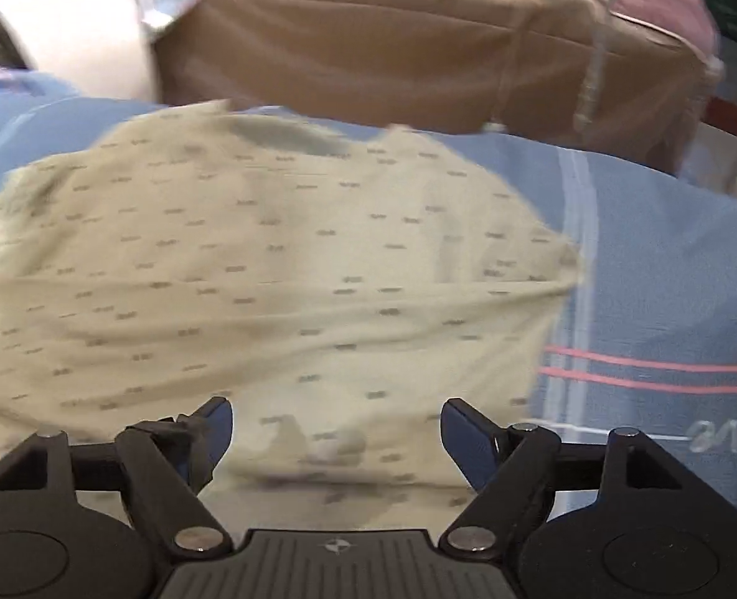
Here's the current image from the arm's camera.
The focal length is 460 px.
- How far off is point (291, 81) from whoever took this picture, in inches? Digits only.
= 42
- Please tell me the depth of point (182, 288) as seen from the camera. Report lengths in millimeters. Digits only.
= 286
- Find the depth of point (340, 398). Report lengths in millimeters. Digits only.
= 227
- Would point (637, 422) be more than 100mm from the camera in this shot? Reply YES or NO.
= YES
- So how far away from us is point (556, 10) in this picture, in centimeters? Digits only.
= 73
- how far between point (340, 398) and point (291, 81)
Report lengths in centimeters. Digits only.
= 104
